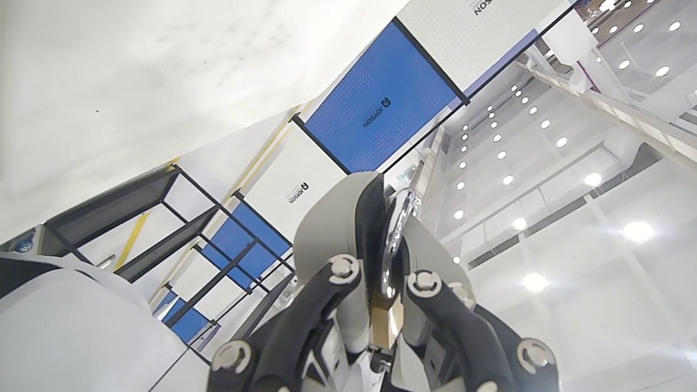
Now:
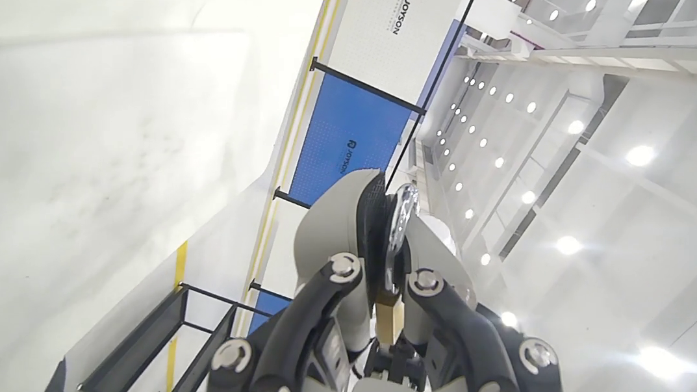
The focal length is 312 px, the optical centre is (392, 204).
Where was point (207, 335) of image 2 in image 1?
[180, 222]
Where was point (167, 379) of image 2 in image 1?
[126, 246]
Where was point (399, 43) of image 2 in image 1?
[475, 24]
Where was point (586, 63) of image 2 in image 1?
[632, 124]
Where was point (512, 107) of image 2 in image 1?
[544, 134]
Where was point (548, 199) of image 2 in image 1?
[536, 233]
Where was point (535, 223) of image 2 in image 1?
[514, 250]
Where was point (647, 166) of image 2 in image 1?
[640, 243]
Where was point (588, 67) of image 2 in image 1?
[632, 129]
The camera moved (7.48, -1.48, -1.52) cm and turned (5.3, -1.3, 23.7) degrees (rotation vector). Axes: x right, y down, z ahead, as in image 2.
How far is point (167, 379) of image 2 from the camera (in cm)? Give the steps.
Match in image 1: (126, 246)
Lens distortion: too large to triangulate
Depth: about 252.8 cm
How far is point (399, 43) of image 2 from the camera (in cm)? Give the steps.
Match in image 1: (475, 24)
Lens distortion: small
With the camera's turn undone = (475, 24) rotated by (-5.3, 1.3, -23.7) degrees = (408, 41)
Disparity in x = 408 - 399 = 9 px, too small to triangulate
Depth: about 290.8 cm
